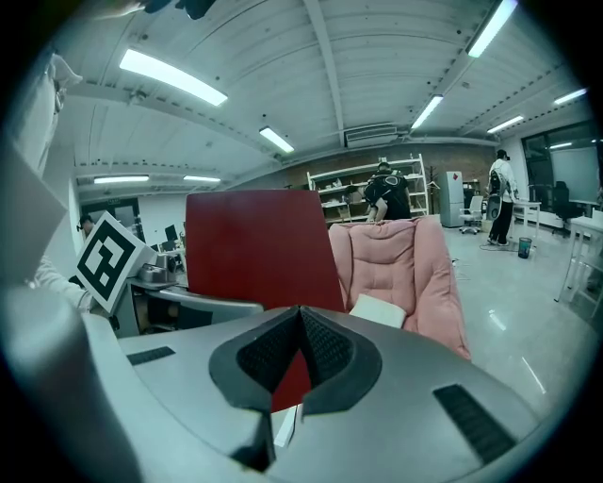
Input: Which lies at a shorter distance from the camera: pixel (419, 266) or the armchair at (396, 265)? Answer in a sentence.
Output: In this photo, of pixel (419, 266) and the armchair at (396, 265), the one closer to the camera is pixel (419, 266).
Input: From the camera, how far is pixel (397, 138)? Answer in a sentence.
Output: Pixel (397, 138) is at a depth of 283.3 cm.
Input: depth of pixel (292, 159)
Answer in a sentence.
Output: The depth of pixel (292, 159) is 399.0 cm.
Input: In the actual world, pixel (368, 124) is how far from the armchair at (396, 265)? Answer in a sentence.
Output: The direct distance between pixel (368, 124) and the armchair at (396, 265) works out to 348.5 cm.
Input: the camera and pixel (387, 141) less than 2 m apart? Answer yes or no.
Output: no
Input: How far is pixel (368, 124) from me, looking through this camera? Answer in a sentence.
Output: Seen from the camera, pixel (368, 124) lies at a depth of 254.8 cm.
